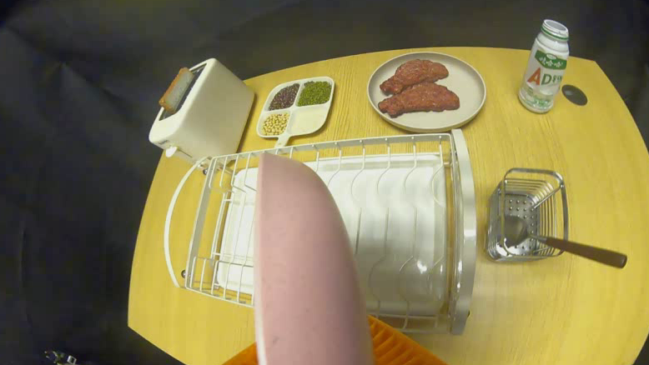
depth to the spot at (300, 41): 58 cm
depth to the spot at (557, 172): 29 cm
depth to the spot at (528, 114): 35 cm
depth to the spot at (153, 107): 85 cm
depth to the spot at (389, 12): 46 cm
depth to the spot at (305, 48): 61 cm
